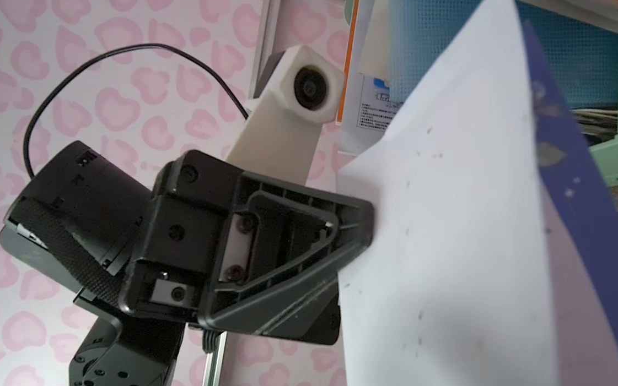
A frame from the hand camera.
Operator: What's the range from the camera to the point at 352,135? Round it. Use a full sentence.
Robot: The z-distance from the camera to the point at 352,135 is 45 centimeters.
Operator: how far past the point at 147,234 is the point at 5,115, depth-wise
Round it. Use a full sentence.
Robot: The depth gap between the point at 147,234 and the farther point at 5,115 is 57 centimeters.
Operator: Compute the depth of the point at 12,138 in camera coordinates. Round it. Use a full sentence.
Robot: The photo places the point at 12,138 at a depth of 73 centimeters.
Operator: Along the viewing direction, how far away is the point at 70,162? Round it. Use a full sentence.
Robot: Relative to the camera, the point at 70,162 sits at a depth of 21 centimeters.
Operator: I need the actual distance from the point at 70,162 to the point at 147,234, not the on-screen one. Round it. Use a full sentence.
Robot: From the point at 70,162 to the point at 147,234 it is 8 centimeters.
